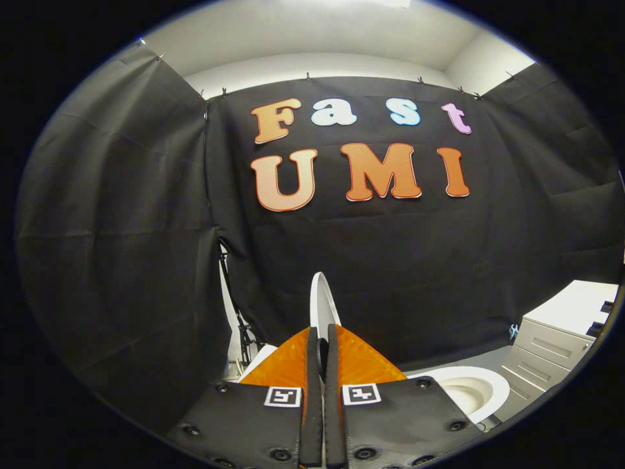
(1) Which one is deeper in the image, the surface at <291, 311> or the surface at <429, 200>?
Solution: The surface at <291, 311>.
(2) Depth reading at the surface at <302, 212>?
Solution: 1025 mm.
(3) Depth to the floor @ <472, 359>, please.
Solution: 941 mm.
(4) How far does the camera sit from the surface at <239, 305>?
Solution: 1127 mm.
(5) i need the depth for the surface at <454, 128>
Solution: 953 mm.
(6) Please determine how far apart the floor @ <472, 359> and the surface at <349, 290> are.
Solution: 1210 mm.
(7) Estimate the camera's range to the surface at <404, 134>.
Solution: 972 mm.
